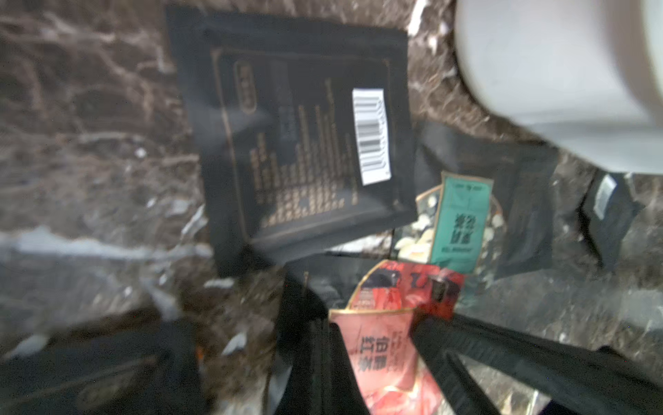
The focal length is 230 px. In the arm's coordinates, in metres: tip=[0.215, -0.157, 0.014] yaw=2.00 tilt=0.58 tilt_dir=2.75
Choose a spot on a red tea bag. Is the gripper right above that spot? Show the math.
Red tea bag: at (383, 355)
Where the gripper would land: (323, 329)
Error right in the image ≈ 0.024 m
Error up in the image ≈ -0.012 m
Image right, in the arm's axes = (cos(yaw), sin(yaw)) = (cos(2.00), sin(2.00)) = (-0.416, 0.909)
Image up, in the arm's axes = (-sin(yaw), cos(yaw)) = (-0.909, -0.416)
Move = error right · image right + error up · image up = 0.024 · (-0.416, 0.909) + (-0.012) · (-0.909, -0.416) = (0.001, 0.027) m
New position = tip + move = (0.215, -0.157) + (0.001, 0.027) = (0.216, -0.130) m
Length of the move = √(0.001² + 0.027²) = 0.027 m
Lined up (within 0.02 m)? 0.027 ≥ 0.02, so no
